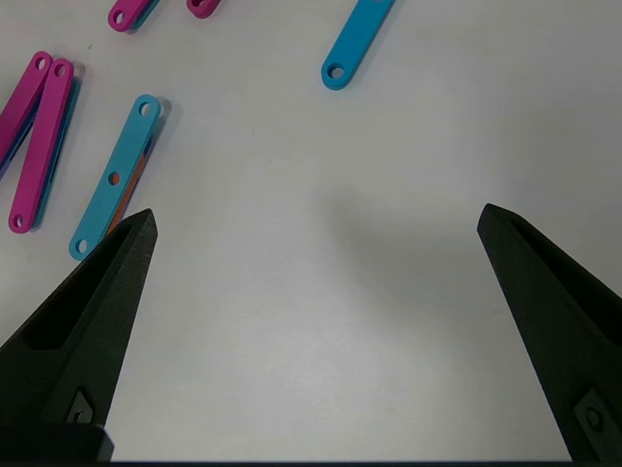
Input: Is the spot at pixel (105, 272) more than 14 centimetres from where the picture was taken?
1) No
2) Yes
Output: 1
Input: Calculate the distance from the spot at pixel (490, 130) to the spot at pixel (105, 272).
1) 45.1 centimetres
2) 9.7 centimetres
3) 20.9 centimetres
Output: 3
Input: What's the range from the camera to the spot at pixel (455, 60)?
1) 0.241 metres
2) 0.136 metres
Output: 1
